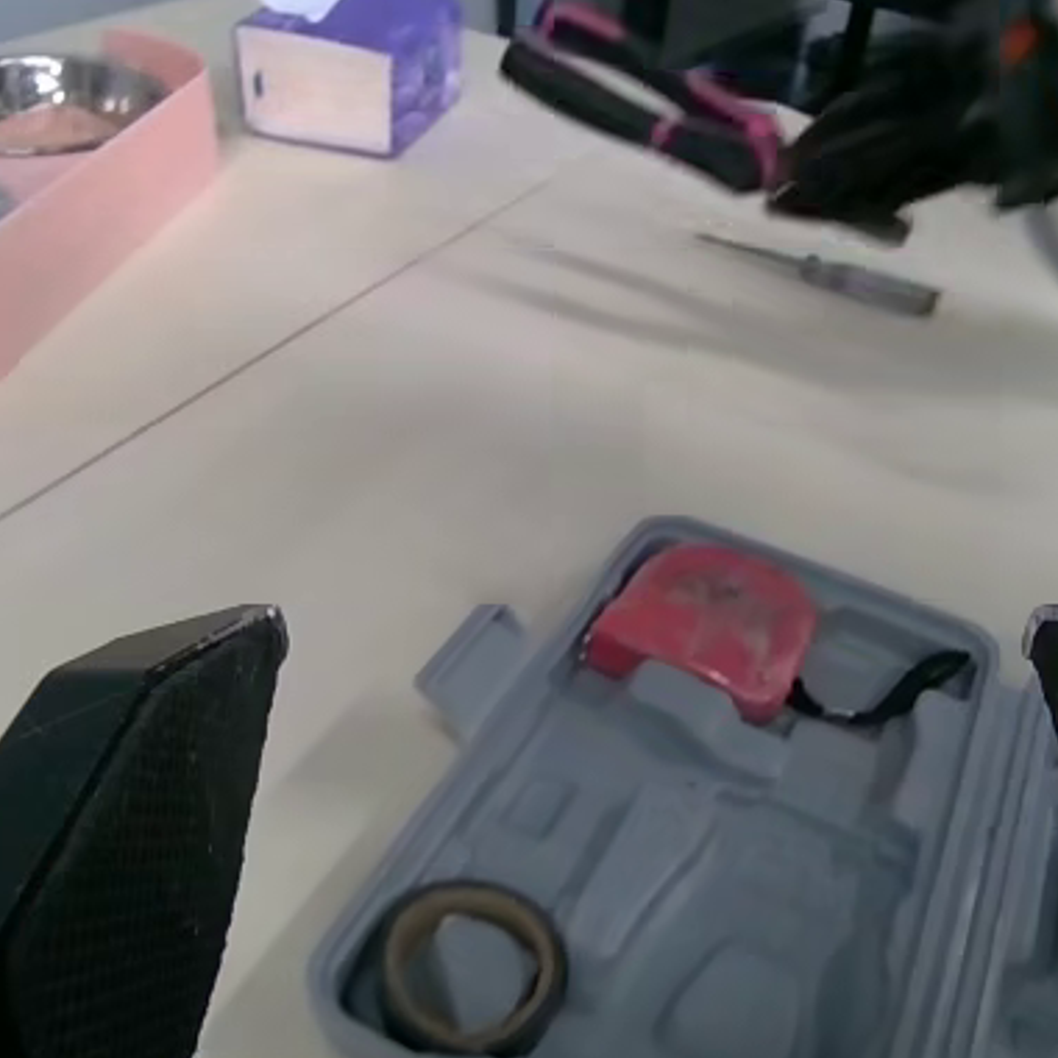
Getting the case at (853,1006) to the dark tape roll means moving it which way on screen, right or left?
left
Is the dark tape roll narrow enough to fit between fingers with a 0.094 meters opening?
yep
